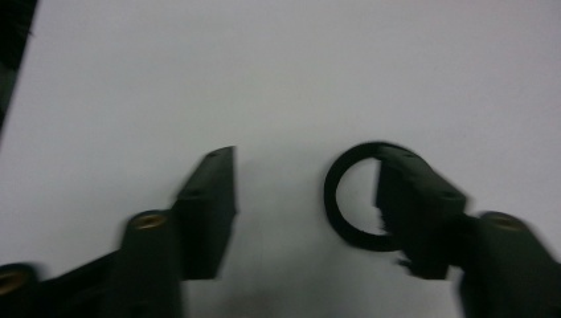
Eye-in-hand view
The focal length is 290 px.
1. How far off is the point at 184,51 from whoever took this picture?
Maybe 7.1in.
2. In this image, is the point at 39,130 over 2.5in away from the camera? (Y/N)
Y
3. What's the camera depth reading for the point at 211,111?
I'd say 6.1in.
4. Camera distance of the point at 144,113?
That's 6.2in.
5. Which is nearer to the camera, would you say: the point at 531,219 or the point at 173,20?
Closer: the point at 531,219
6. What's the 3D distance the point at 144,113 to the point at 531,219?
Roughly 7.6in.
